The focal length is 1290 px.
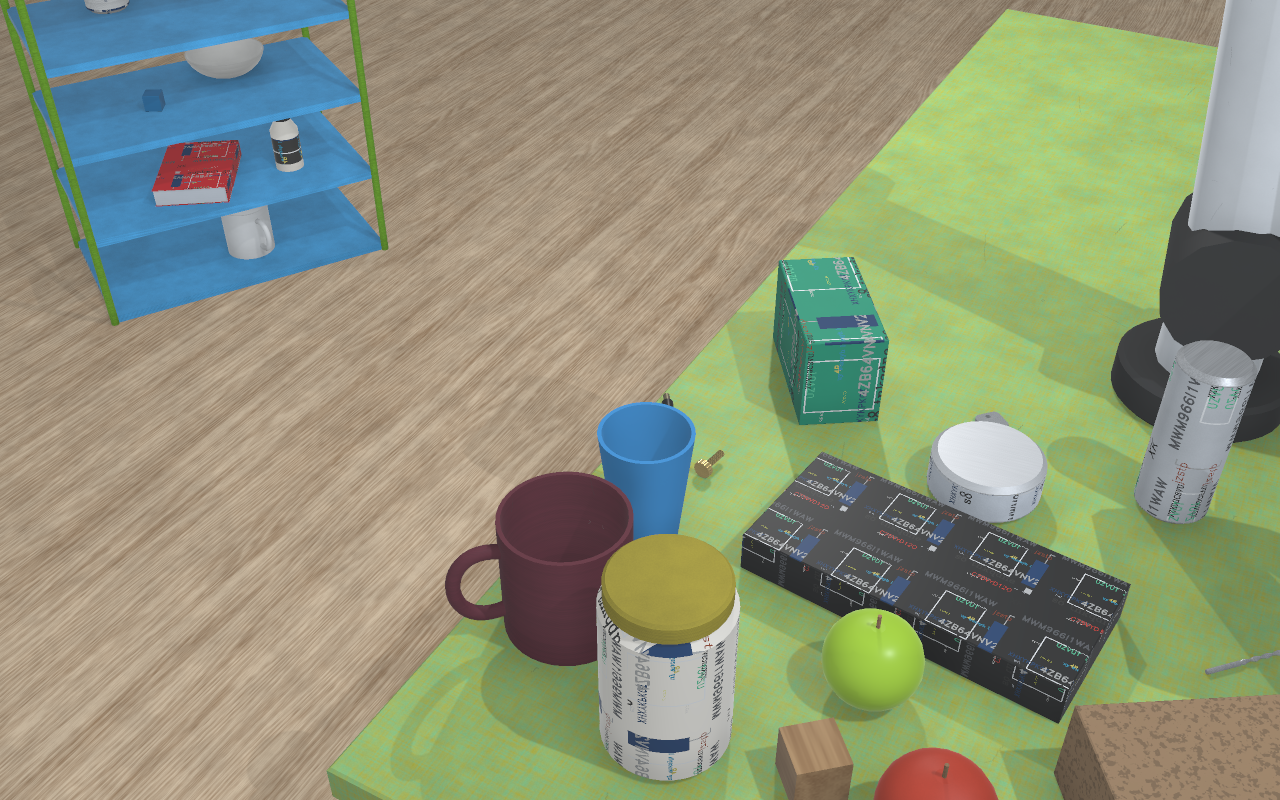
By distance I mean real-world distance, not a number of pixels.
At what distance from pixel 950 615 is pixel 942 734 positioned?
0.08m

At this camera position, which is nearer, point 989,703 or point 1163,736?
point 1163,736

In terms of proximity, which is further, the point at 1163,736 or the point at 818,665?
the point at 818,665

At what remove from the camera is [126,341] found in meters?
2.27

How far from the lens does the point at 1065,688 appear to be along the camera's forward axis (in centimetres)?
78.9

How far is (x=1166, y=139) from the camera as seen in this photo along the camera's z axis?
1.46 metres

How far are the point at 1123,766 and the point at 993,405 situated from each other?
16.19 inches

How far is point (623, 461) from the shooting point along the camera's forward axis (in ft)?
2.85

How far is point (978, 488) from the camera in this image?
0.94 m

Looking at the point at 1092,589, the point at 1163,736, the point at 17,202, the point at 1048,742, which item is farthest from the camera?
the point at 17,202

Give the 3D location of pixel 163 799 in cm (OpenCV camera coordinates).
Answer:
(-56.3, 47.2, 152.4)

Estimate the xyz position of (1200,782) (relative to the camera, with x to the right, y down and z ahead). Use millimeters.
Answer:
(303, 207, 697)

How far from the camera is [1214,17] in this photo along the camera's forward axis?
3487 mm

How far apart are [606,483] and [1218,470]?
1.450 feet

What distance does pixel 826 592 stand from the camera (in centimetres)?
87.5

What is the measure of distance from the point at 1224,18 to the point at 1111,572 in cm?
39.6

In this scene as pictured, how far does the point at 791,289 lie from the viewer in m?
1.06
